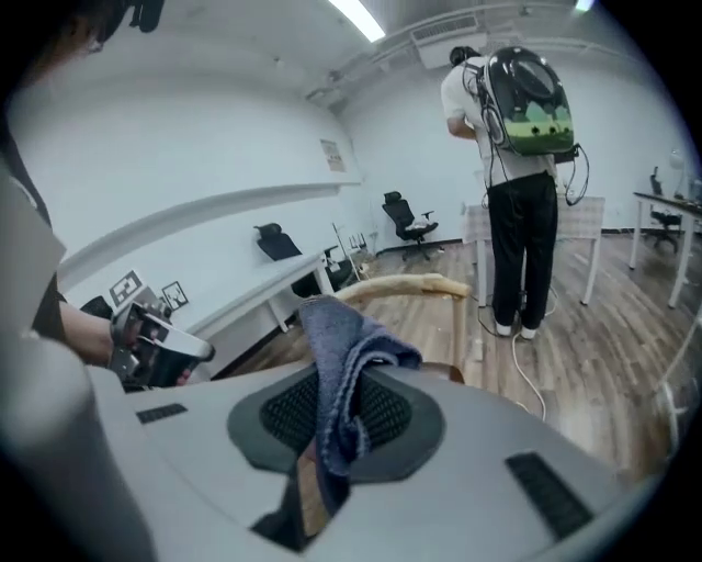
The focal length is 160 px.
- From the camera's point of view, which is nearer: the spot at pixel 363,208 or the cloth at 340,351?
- The cloth at 340,351 sits closer.
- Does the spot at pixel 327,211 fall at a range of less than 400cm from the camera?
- yes
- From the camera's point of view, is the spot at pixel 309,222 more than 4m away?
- no
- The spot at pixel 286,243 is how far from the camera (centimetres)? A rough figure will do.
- The spot at pixel 286,243 sits about 174cm away.
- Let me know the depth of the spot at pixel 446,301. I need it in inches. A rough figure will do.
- Around 50in.
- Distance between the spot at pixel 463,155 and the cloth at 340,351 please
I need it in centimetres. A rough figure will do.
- ~312cm
